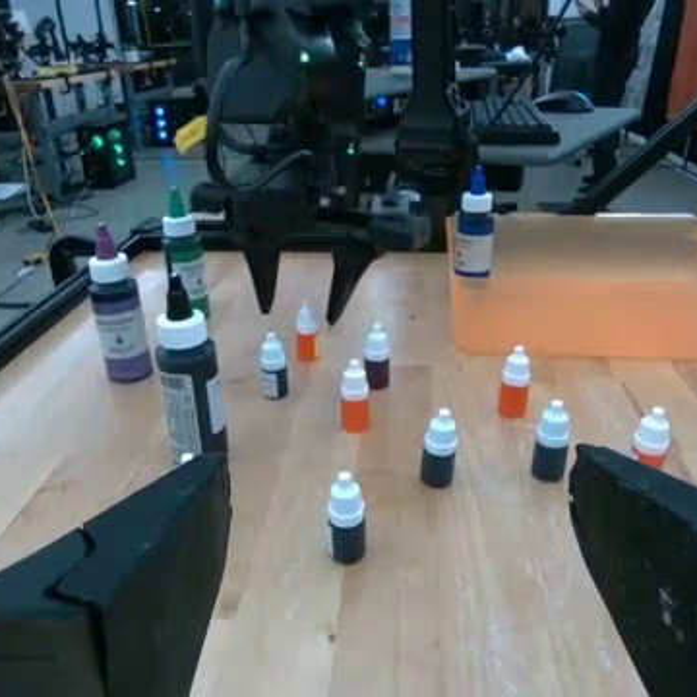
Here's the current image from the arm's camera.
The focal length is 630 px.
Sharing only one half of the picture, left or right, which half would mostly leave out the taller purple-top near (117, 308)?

right

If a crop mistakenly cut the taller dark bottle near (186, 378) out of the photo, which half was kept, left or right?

right

